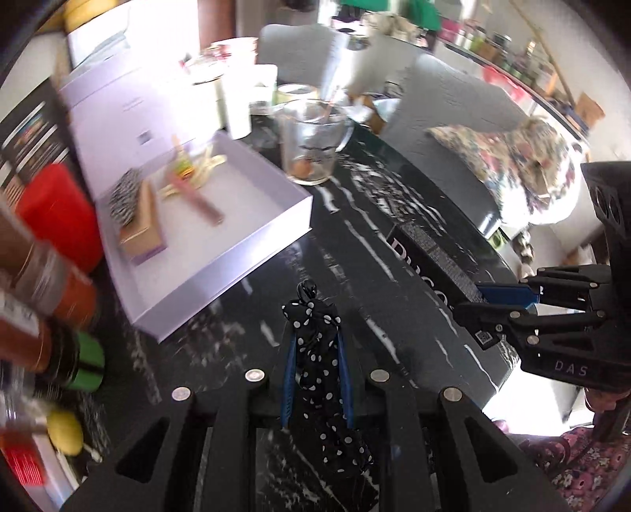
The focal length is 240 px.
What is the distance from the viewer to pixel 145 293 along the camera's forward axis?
23.5 centimetres

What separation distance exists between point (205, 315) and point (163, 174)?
23.6 cm

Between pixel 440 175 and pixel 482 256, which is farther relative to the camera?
pixel 440 175

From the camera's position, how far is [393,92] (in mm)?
1513

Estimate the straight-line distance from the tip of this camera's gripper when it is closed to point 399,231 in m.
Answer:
0.095

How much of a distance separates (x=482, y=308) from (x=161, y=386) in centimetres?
29.1

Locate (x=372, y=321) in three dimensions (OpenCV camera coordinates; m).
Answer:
(0.062, 0.059, 0.251)

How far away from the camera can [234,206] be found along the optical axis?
12.16 inches

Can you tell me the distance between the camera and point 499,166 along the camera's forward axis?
0.340 m

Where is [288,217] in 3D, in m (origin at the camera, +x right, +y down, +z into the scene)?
(-0.026, -0.052, 0.248)

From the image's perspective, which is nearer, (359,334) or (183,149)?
(359,334)

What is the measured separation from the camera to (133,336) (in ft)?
0.696

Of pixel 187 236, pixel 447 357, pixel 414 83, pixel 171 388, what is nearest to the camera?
pixel 171 388

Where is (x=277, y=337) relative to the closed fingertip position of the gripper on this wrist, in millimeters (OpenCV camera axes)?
(-37, 36, 104)

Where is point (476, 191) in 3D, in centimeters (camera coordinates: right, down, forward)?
(37.0, -17.3, 44.5)

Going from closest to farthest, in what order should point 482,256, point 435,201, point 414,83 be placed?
point 482,256
point 435,201
point 414,83

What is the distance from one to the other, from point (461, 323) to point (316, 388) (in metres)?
0.111

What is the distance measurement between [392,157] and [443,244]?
0.666 feet

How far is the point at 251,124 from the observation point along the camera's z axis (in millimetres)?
431

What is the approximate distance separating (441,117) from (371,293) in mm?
503

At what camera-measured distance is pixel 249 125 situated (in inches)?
15.89

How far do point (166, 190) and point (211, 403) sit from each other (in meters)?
0.346

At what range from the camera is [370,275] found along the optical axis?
11.00 inches

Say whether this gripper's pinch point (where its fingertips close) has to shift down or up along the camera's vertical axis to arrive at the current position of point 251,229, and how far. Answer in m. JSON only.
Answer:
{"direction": "up", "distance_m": 0.081}

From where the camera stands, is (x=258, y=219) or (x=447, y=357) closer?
(x=447, y=357)

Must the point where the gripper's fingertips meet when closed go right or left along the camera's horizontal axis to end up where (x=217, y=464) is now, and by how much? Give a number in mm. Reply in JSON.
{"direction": "left", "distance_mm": 23}

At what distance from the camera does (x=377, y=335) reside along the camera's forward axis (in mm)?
244
